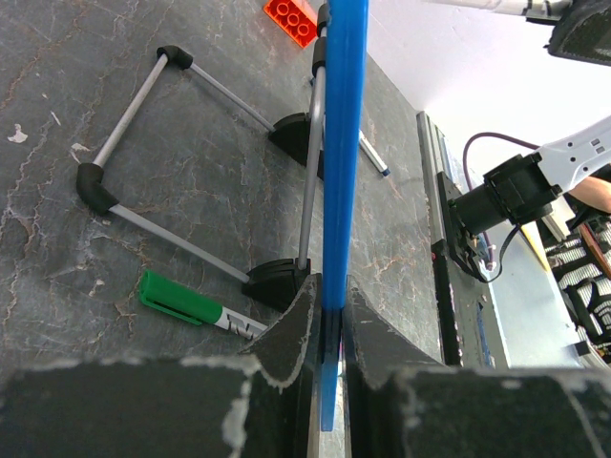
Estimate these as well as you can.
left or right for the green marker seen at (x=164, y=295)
left
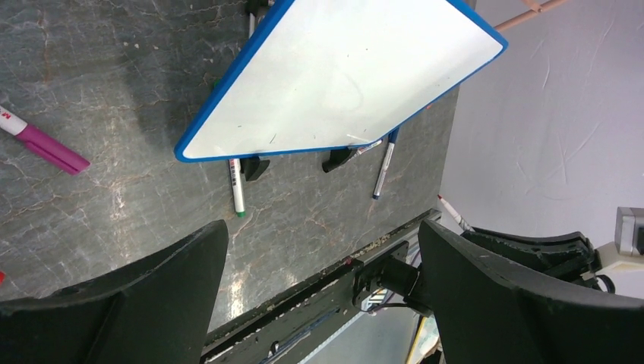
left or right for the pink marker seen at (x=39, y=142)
left
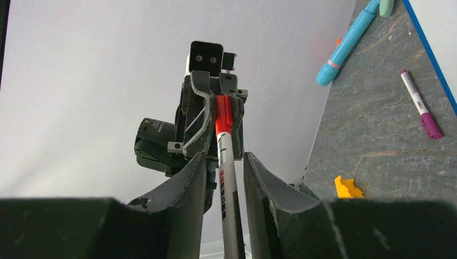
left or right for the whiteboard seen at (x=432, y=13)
right
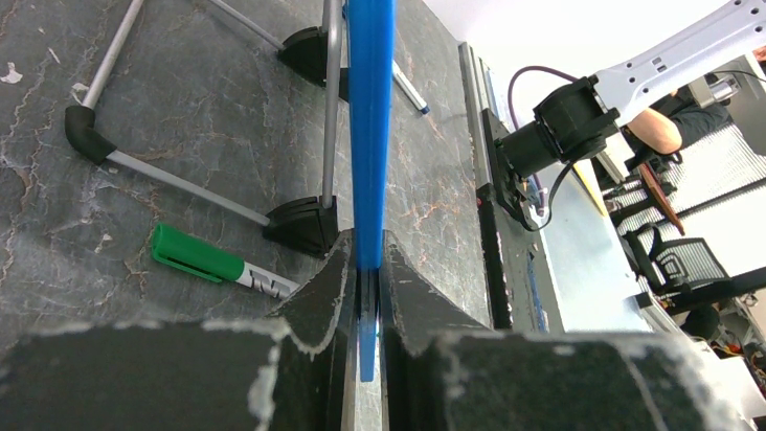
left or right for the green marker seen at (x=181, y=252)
left
